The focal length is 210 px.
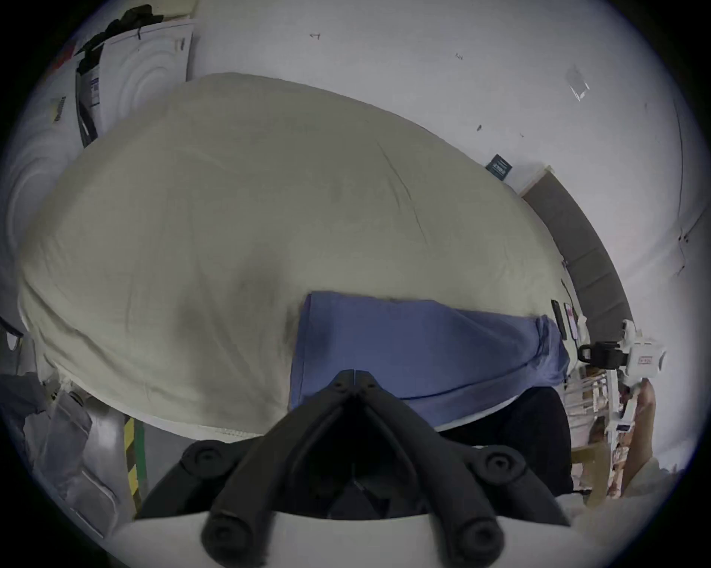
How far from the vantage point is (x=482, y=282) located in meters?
0.368

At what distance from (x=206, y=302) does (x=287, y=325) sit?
0.089m

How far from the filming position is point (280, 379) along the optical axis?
0.584ft

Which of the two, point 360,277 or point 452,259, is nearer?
point 360,277

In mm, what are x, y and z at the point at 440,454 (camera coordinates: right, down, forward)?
(25, 50, 45)

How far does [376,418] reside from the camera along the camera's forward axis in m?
0.067

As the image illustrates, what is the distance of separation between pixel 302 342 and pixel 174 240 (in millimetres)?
195

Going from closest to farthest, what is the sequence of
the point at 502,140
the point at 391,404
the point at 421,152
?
the point at 391,404 → the point at 421,152 → the point at 502,140

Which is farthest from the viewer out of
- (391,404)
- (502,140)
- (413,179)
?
(502,140)

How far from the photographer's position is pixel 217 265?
19.8 centimetres

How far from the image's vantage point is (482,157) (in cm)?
100.9

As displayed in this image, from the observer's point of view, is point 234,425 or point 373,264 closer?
point 234,425

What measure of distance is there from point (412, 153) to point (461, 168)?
0.312m

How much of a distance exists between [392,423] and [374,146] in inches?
22.37

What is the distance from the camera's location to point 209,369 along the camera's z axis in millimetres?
154

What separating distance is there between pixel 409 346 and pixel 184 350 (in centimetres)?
23.3

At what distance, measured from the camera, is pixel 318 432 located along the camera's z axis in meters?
0.061

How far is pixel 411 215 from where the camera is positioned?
36.6 centimetres

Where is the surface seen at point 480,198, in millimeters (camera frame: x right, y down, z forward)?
(421, -290, 597)

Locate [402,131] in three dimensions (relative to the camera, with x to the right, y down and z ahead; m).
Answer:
(0.171, -0.564, 0.640)

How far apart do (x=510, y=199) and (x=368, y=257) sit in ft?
3.457

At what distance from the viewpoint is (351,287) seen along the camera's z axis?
25.0 centimetres

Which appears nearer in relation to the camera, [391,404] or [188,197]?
[391,404]
